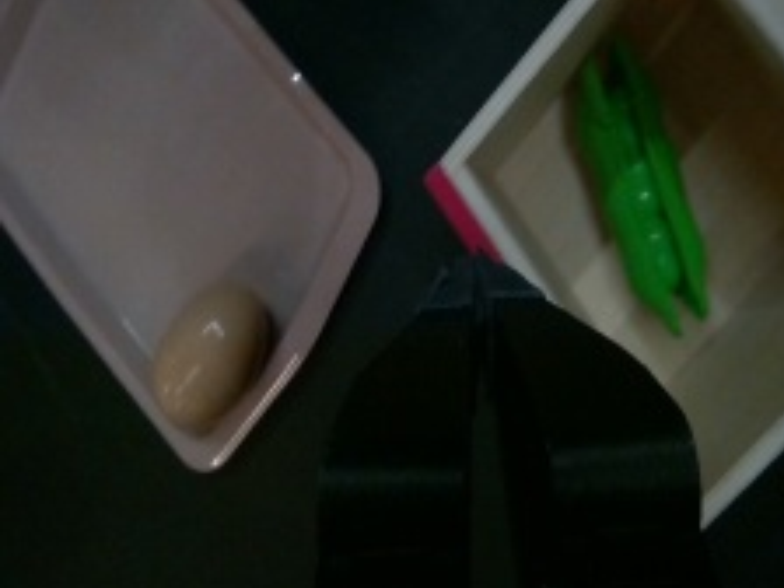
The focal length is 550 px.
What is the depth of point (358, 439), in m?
0.08
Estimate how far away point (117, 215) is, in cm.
31.0
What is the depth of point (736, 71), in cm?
25.3
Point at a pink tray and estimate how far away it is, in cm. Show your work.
Position in the image: (155, 148)
Endpoints: (29, 261), (281, 55)
Size in pixels = sqrt((281 - 29)^2 + (261 - 55)^2) = 325 px
Physical size: about 17.4 cm
Depth = focal length * physical size / size in pixels = 550 * 17.4 / 325 = 29.4 cm
